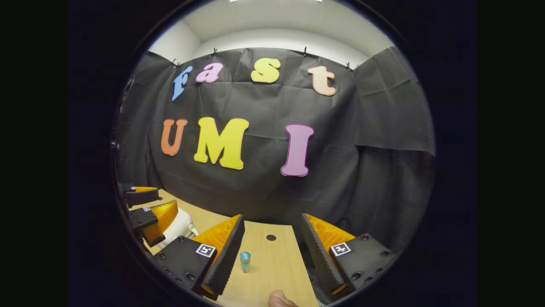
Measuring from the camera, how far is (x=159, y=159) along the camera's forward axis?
0.845m

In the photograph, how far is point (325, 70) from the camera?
0.707m

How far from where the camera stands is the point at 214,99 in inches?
29.06

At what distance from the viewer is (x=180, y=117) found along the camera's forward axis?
0.789 metres

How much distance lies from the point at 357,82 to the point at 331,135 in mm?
575

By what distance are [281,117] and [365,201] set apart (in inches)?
30.88

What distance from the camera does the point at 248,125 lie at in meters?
0.751

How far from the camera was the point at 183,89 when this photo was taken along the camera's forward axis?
76.9 centimetres

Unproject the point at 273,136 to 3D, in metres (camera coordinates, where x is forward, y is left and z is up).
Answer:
(0.751, -0.018, 0.186)

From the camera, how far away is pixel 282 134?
0.749 metres

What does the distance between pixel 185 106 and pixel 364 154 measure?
129.3cm

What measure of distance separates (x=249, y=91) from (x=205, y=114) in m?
0.322

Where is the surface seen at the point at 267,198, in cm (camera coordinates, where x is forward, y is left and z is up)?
(81.3, 1.8, -21.5)

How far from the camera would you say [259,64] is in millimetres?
709

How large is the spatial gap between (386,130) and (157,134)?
1.593m

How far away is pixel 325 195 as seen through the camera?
807mm

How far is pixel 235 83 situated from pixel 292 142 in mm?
567

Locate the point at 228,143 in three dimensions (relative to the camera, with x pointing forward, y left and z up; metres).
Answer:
(0.765, 0.239, 0.150)
